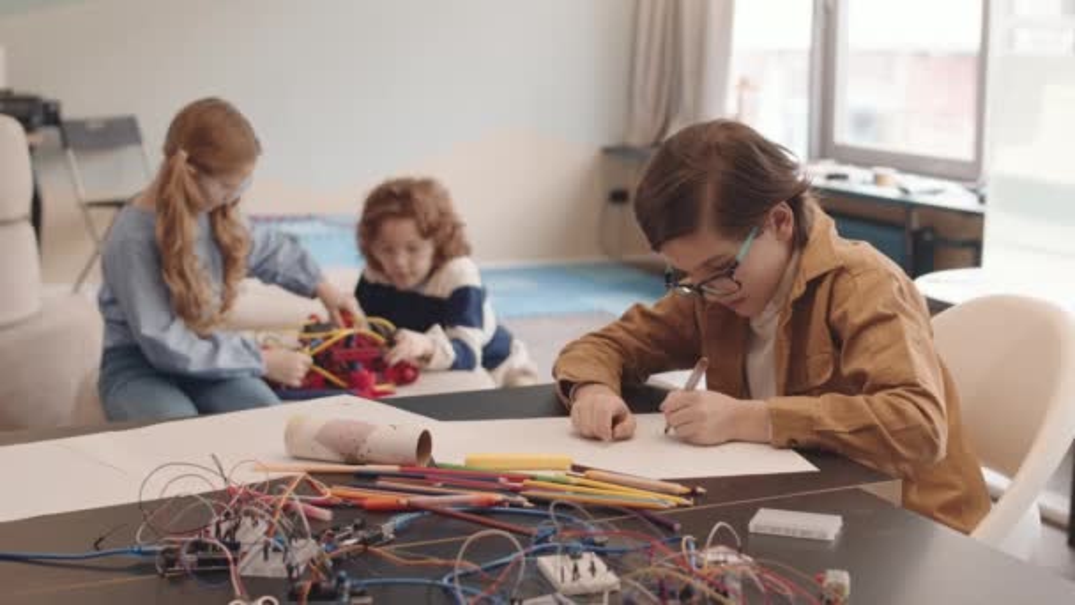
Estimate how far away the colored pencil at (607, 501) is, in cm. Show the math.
Opposite edges: (521, 494), (674, 506)
Actual span across the line of sight ≈ 15.5 cm
Span in pixels = √((674 − 521)² + (506 − 494)²) = 153 px
Focal length ≈ 1260 px
Distance = focal length × actual span / span in pixels = 1260 × 15.5 / 153 = 127.6 cm
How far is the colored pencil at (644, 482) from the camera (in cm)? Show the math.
Opposite edges: (582, 472), (695, 492)
Actual span across the line of sight ≈ 12.0 cm
Span in pixels = √((695 − 582)² + (492 − 472)²) = 115 px
Distance = focal length × actual span / span in pixels = 1260 × 12.0 / 115 = 131.5 cm
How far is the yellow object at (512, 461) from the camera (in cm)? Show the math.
Opposite edges: (463, 461), (573, 462)
Actual span across the line of sight ≈ 12.1 cm
Span in pixels = √((573 − 463)² + (462 − 461)²) = 110 px
Distance = focal length × actual span / span in pixels = 1260 × 12.1 / 110 = 138.6 cm
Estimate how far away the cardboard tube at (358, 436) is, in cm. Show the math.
Opposite edges: (283, 434), (433, 448)
Actual span across the line of sight ≈ 16.8 cm
Span in pixels = √((433 − 283)² + (448 − 434)²) = 151 px
Distance = focal length × actual span / span in pixels = 1260 × 16.8 / 151 = 140.2 cm
